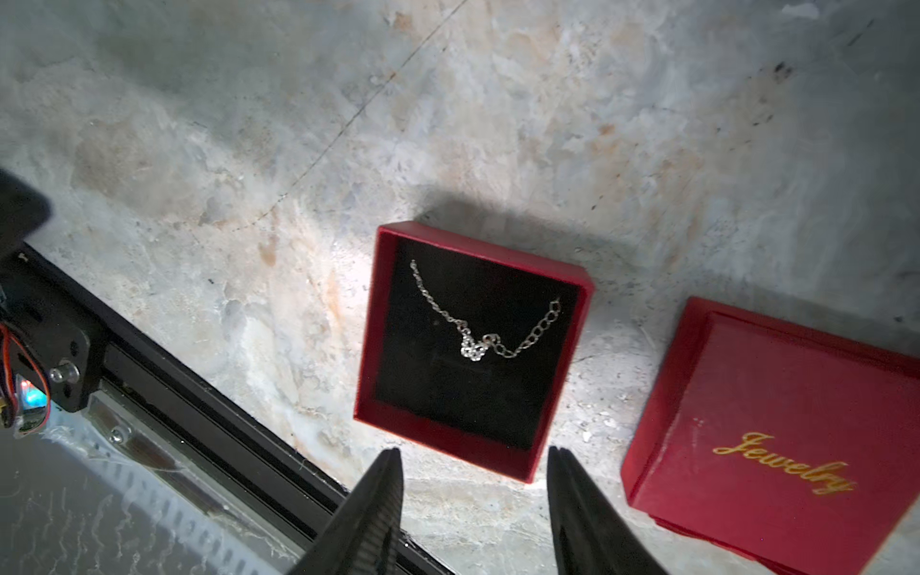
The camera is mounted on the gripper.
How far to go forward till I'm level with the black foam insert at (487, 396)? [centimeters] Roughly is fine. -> 6 centimeters
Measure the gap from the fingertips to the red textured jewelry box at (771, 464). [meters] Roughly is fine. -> 0.11 meters
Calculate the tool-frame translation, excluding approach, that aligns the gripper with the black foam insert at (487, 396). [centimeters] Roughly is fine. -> right: 1 centimeter and down: 3 centimeters
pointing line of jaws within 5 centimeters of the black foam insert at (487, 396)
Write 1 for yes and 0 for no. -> 1
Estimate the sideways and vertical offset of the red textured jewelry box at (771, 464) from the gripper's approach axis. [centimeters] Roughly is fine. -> right: 11 centimeters and down: 2 centimeters
